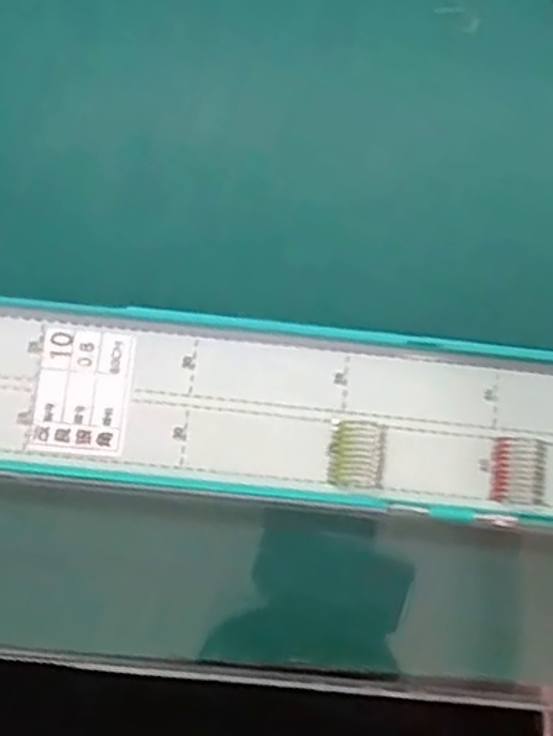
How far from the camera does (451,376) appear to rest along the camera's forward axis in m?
0.289

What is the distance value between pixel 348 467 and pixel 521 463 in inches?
2.20

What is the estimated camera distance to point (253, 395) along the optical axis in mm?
289

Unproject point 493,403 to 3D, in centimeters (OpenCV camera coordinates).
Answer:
(7.2, 1.2, 28.7)

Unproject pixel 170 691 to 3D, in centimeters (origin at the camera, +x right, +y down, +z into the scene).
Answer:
(-4.7, 14.2, 38.9)

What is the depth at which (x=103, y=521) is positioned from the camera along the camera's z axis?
11.01 inches

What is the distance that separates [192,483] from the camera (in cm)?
28.2

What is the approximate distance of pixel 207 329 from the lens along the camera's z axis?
292 millimetres

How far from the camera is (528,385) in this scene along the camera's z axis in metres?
0.288

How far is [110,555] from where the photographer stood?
28.1 centimetres

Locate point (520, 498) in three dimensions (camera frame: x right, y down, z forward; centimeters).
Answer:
(7.8, 4.2, 27.9)

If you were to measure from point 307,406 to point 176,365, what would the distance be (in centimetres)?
4.5

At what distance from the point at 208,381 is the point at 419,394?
69 mm

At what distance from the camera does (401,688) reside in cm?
26.2

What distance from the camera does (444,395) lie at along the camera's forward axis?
0.287 metres

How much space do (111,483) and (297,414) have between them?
0.062 meters

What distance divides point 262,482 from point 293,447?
0.049 feet

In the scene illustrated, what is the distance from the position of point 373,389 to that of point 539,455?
0.190ft
